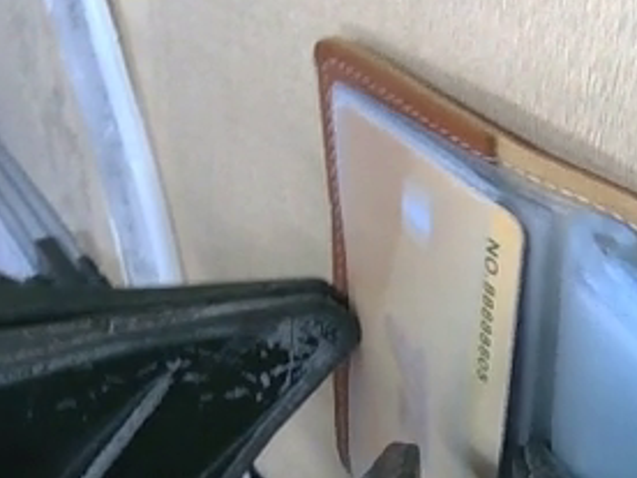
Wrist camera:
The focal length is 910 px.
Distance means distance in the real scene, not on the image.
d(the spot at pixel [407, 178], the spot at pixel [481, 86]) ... 20 mm.
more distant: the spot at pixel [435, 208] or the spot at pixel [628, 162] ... The spot at pixel [435, 208].
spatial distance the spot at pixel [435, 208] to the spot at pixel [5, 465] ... 94 mm.
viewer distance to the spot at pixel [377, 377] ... 180 mm.
